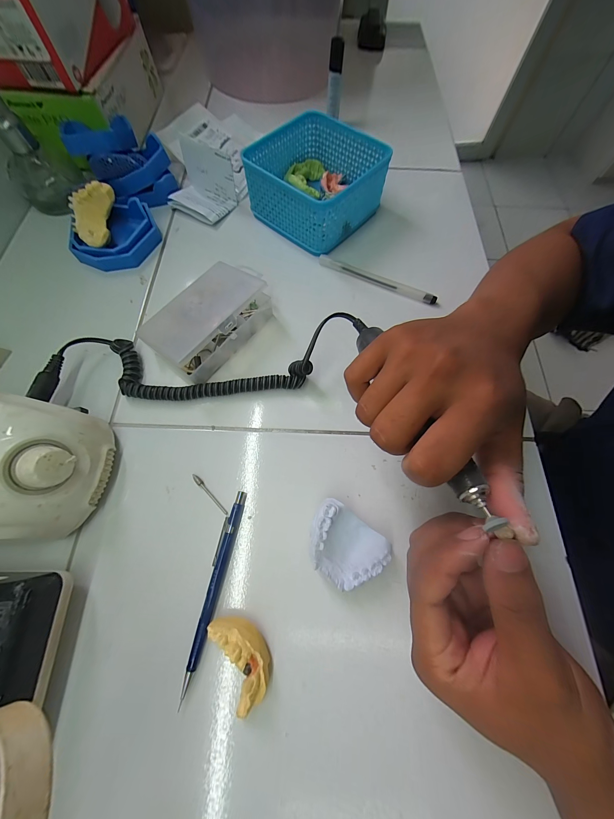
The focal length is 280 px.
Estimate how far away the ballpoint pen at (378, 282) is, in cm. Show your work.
Edge pixels: (319, 259), (437, 302)
Real size parallel to the image plane ~ 14.5 cm
Size in the image = sqrt((437 - 319)**2 + (302 - 259)**2) = 126 px
Depth = focal length * real size / size in the image = 280 * 14.5 / 126 = 32.2 cm
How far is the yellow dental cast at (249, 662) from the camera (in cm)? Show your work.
Edge pixels: (216, 618), (250, 711)
Real size parallel to the image plane ~ 6.9 cm
Size in the image = sqrt((250 - 216)**2 + (711 - 618)**2) = 99 px
Depth = focal length * real size / size in the image = 280 * 6.9 / 99 = 19.5 cm
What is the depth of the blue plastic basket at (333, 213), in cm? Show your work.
Edge pixels: (246, 147), (376, 212)
Real size parallel to the image plane ~ 17.7 cm
Size in the image = sqrt((376 - 246)**2 + (212 - 147)**2) = 145 px
Depth = focal length * real size / size in the image = 280 * 17.7 / 145 = 34.2 cm
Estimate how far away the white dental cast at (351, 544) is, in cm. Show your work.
Edge pixels: (314, 518), (381, 572)
Real size parallel to the image plane ~ 6.7 cm
Size in the image = sqrt((381 - 314)**2 + (572 - 518)**2) = 86 px
Depth = focal length * real size / size in the image = 280 * 6.7 / 86 = 21.8 cm
